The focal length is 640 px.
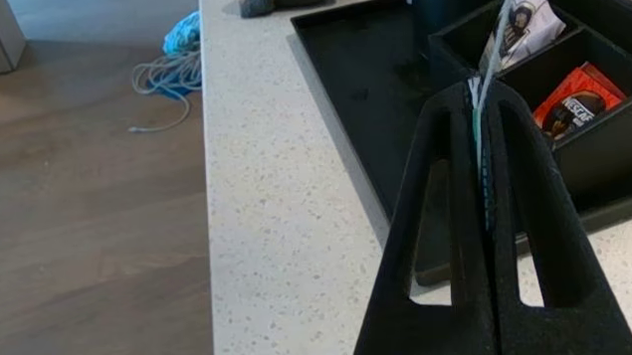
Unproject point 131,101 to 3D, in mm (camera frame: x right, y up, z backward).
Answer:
(-612, 263, -2318)

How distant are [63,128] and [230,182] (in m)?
1.952

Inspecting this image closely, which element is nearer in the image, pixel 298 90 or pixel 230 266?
pixel 230 266

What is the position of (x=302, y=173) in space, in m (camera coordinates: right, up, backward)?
(-0.008, 0.003, -0.485)

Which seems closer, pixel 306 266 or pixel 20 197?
pixel 306 266

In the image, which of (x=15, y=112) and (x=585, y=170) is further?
(x=15, y=112)

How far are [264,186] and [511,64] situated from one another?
197mm

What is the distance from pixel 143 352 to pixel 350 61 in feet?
3.489

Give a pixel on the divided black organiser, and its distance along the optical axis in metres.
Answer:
(627, 66), 0.379 metres

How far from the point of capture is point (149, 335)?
149.8 cm

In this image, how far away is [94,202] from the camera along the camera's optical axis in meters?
1.924

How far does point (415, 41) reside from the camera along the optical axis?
1.909 ft

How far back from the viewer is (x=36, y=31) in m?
3.012

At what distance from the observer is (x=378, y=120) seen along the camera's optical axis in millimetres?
513

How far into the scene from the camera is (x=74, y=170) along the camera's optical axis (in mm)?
2074

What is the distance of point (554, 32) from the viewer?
407mm

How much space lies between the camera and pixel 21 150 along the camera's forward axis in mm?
2228

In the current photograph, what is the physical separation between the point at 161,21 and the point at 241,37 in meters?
2.264
